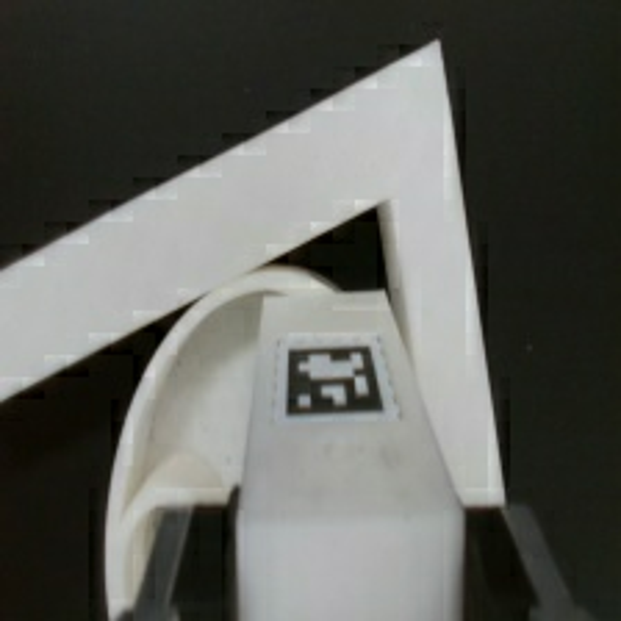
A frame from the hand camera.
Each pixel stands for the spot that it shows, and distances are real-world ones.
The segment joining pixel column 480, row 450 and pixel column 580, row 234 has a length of 0.065 m.
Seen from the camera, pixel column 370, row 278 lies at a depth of 0.159 m.
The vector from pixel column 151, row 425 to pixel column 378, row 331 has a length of 0.078 m.
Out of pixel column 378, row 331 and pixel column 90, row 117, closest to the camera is pixel column 378, row 331.
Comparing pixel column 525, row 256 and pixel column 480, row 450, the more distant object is pixel column 525, row 256.
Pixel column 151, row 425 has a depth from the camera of 0.139 m.
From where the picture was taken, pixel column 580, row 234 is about 0.159 m away.
